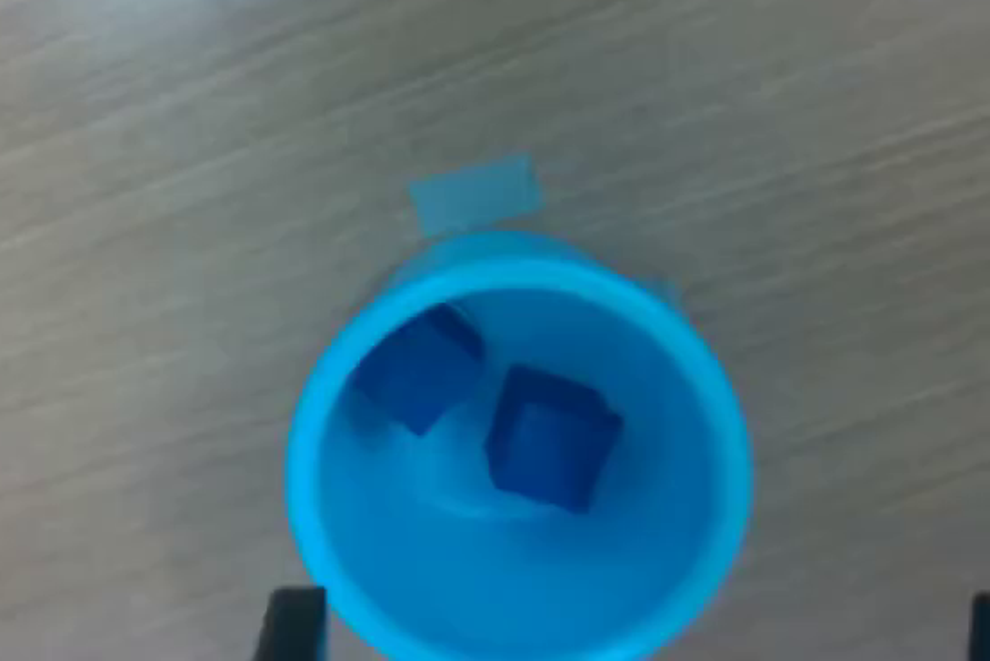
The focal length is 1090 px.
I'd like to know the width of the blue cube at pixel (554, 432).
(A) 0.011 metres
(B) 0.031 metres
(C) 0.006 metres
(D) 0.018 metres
(B)
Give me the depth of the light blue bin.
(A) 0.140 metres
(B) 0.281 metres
(B)
